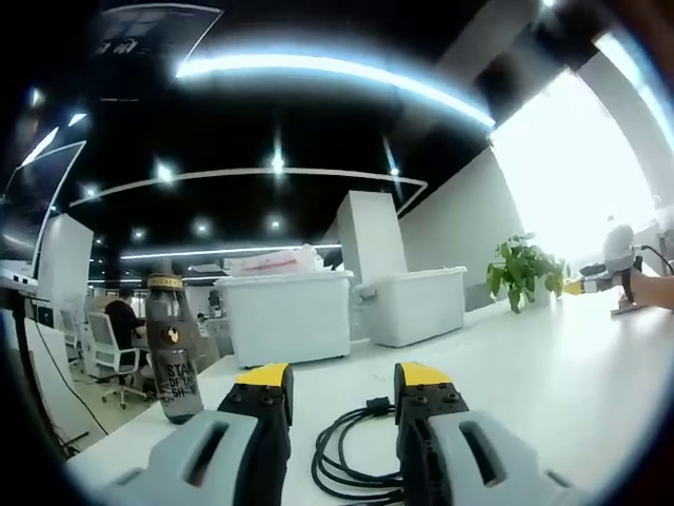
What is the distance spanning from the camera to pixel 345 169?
3.037m

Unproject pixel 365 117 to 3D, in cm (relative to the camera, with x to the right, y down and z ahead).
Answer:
(24.3, -161.6, 220.8)

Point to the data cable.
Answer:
(358, 458)

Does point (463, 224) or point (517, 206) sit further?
point (463, 224)

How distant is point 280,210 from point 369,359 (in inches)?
145.77

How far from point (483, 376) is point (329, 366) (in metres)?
0.408

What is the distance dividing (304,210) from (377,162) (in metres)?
1.670

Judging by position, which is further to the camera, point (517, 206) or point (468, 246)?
point (468, 246)

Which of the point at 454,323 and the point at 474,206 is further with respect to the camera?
the point at 474,206

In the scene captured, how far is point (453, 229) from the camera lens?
302.8 cm

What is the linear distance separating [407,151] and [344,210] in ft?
4.240

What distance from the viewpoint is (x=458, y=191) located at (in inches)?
112.74

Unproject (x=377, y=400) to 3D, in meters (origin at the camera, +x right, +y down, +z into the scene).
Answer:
(0.049, 0.216, 0.284)

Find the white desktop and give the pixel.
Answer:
(549, 389)

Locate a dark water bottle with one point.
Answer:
(172, 348)

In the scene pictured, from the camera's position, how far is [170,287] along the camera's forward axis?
9.47 inches

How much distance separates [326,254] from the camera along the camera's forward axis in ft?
18.386

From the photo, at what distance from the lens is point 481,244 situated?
2.504 meters

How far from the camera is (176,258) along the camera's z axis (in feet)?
13.757

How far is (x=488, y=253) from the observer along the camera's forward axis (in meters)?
2.406
